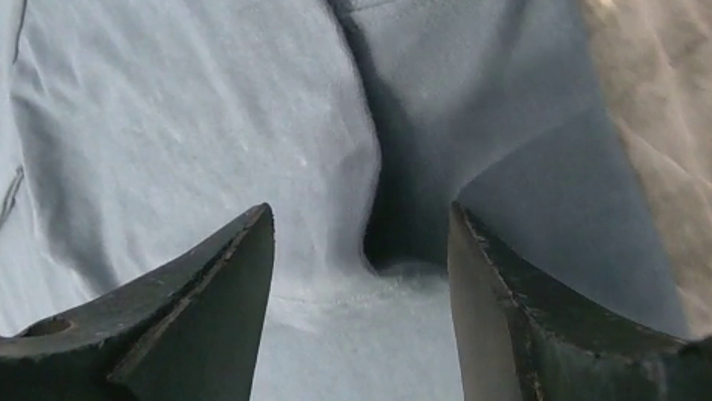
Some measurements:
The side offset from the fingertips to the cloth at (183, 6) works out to 5.6 centimeters left.
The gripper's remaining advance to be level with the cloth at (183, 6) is 6.9 centimeters.
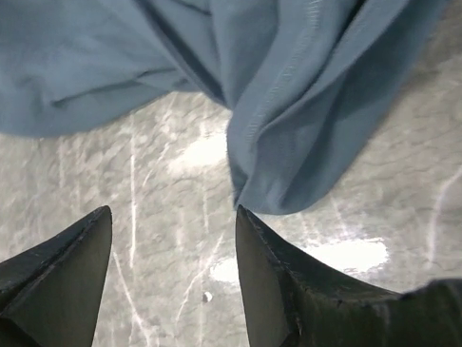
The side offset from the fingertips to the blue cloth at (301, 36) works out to 5.6 centimeters right.
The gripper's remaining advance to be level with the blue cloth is 6.9 centimeters.
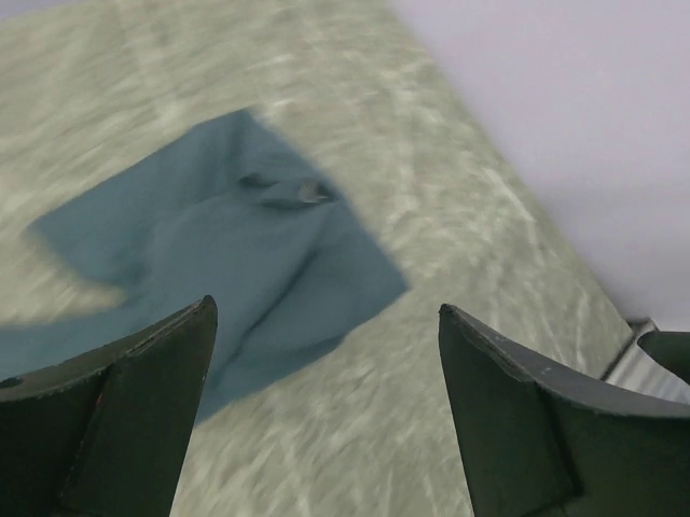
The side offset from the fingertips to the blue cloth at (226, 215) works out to 11.6 centimeters left.
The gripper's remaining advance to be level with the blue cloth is 22.7 centimeters.
